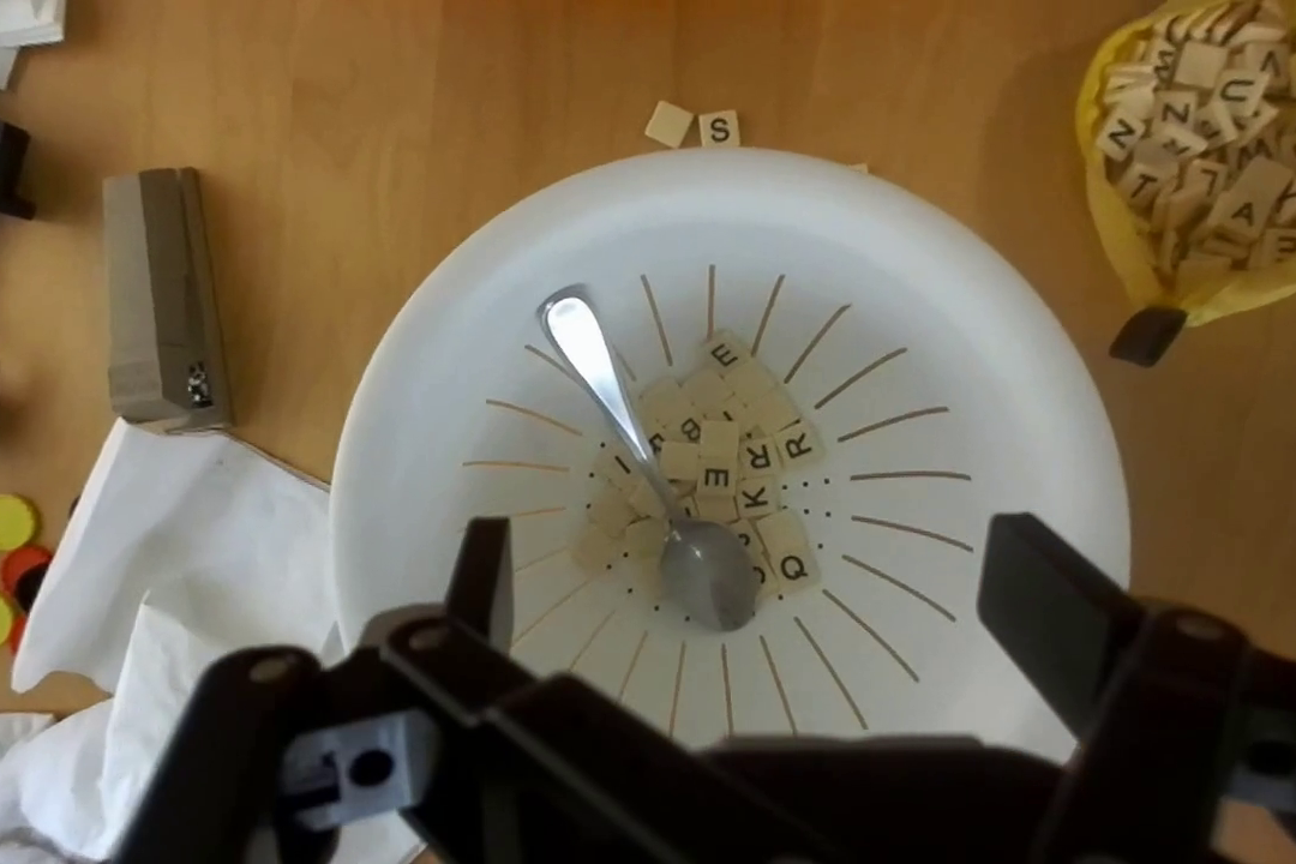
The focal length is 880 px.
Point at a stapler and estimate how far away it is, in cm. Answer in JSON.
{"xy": [162, 299], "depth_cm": 44.5}
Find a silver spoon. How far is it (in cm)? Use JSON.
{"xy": [712, 579], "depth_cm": 41.2}
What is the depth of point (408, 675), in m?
0.108
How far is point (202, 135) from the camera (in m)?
0.483
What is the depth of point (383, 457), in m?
0.313
